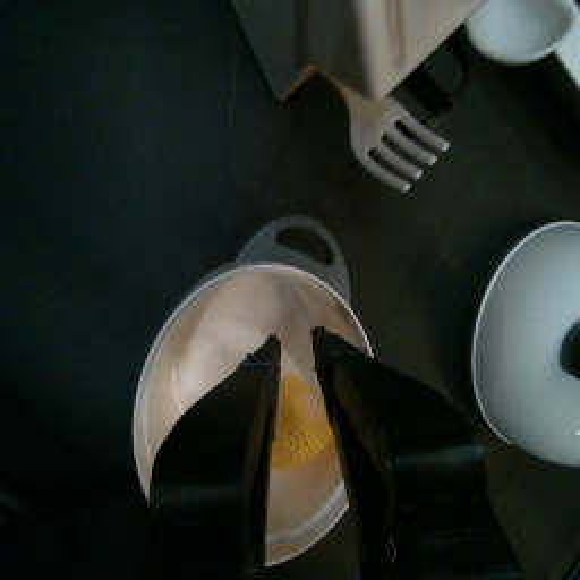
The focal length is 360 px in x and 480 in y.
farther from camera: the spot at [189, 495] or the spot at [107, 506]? That would be the spot at [107, 506].
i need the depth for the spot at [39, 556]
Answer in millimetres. Around 206 mm.
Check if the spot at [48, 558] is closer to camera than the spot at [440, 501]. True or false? False.
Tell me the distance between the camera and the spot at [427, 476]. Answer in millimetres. Maybe 71 mm.
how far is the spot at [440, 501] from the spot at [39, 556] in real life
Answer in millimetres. Approximately 238 mm.
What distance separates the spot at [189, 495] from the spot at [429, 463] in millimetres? It comes to 48 mm.
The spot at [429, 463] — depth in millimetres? Its depth is about 71 mm.
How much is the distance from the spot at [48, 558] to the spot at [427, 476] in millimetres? Straight line: 235 mm.
